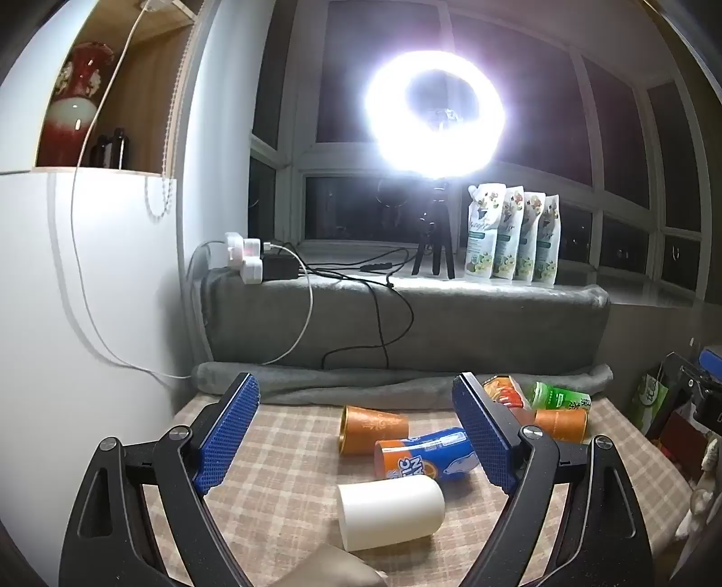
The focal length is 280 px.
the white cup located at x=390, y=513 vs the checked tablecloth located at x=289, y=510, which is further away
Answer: Looks like the checked tablecloth.
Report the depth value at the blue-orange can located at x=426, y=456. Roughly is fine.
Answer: The blue-orange can located at x=426, y=456 sits about 27cm away.
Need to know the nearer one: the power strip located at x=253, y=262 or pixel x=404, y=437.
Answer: Pixel x=404, y=437 is closer.
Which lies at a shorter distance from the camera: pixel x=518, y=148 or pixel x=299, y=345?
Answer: That would be pixel x=299, y=345.
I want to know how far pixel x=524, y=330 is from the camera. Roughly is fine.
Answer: Estimated at 44cm.
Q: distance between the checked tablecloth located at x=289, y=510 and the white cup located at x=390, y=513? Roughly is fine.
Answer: approx 12cm
